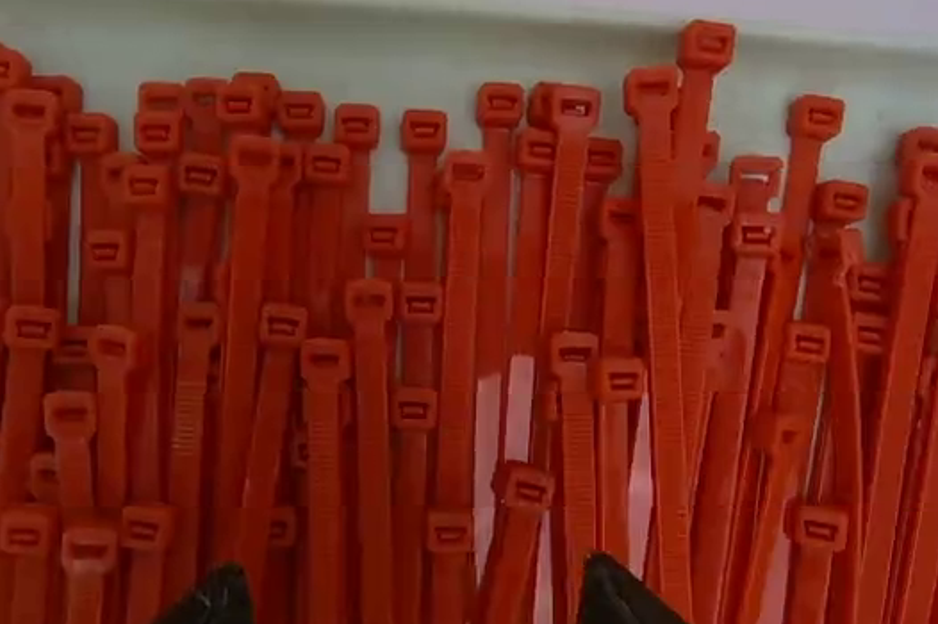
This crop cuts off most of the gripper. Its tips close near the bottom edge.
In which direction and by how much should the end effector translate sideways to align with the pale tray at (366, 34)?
Left: 0.011 metres
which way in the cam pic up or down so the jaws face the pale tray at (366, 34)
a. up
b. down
a.
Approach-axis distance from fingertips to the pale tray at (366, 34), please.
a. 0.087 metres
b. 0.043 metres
a.
